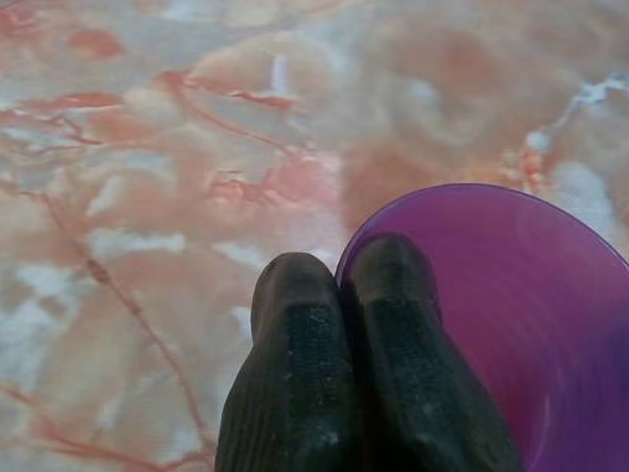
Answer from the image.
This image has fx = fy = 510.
**Question:** Which is the closer of the two, the point at (519, 471) or the point at (39, 172)?
**Answer:** the point at (519, 471)

**Question:** By what amount is the point at (45, 87) deeper than the point at (537, 276), in cm?
**Answer:** 10.4 centimetres

**Question:** Check which of the point at (521, 274) and the point at (209, 440) is farther from the camera.
**Answer:** the point at (209, 440)

**Question:** Compute the norm of the vector from the point at (39, 172) to the point at (203, 212). In cm, please.
**Answer:** 7.1 centimetres

